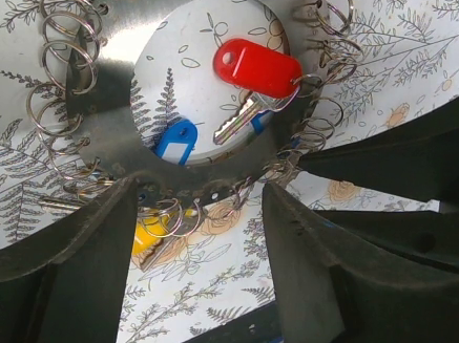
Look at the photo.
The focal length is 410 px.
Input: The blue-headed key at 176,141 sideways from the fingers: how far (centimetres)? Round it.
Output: 1 cm left.
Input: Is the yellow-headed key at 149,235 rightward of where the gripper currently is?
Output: No.
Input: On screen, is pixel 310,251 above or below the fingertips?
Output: Below.
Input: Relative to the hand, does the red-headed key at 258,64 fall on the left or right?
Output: Right.
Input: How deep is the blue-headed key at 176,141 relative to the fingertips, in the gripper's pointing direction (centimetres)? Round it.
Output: ~5 cm.
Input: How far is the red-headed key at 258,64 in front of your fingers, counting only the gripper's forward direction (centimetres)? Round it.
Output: ~7 cm.
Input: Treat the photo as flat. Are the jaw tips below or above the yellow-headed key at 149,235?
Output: Above.
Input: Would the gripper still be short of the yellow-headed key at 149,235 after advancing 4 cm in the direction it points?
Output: No.
